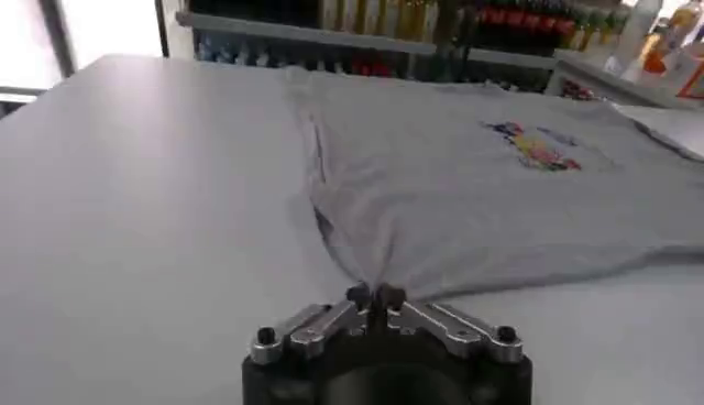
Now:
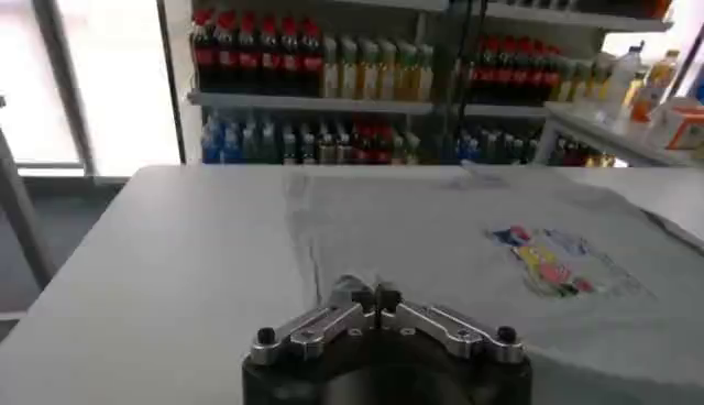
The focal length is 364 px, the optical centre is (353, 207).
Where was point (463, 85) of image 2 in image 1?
[469, 28]
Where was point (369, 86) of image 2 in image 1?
[370, 19]
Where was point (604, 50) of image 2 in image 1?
[623, 2]
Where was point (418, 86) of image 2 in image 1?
[422, 24]
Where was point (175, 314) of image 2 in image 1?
[120, 169]
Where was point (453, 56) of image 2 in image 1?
out of view
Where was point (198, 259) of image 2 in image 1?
[156, 129]
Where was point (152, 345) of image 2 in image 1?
[88, 191]
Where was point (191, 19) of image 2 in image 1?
out of view
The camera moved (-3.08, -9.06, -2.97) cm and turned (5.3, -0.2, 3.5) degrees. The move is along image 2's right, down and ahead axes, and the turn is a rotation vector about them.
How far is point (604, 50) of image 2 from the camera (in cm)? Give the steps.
Match in image 1: (623, 2)
Lens distortion: small
With the camera's turn undone = (623, 2) rotated by (-5.3, 0.2, -3.5) degrees = (601, 29)
Disparity in y = 29 - 50 = -21 px
Pixels from centre = 29 - 207 = -178 px
Depth = (focal length × move down - pixels from centre × move ahead) / disparity = (364 × (-9.06) - (-178) × (-2.97)) / (-21) = (-3297.84 - 528.66) / (-21) = -3826.5 / (-21) = 182.2 cm
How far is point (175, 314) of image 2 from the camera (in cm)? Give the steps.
Match in image 1: (120, 169)
Lens distortion: small
With the camera's turn undone = (120, 169) rotated by (-5.3, 0.2, -3.5) degrees = (122, 217)
Disparity in y = 217 - 314 = -97 px
Pixels from centre = 217 - 207 = 10 px
Depth = (focal length × move down - pixels from centre × move ahead) / disparity = (364 × (-9.06) - 10 × (-2.97)) / (-97) = (-3297.84 - (-29.7)) / (-97) = -3268.14 / (-97) = 33.7 cm
